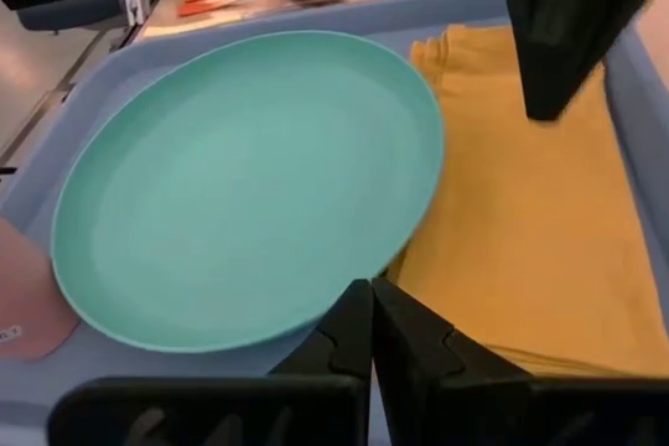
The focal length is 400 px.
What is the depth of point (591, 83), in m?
0.253
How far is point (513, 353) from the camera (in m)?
0.173
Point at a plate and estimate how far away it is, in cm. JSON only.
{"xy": [242, 175], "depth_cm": 27.7}
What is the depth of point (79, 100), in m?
0.366
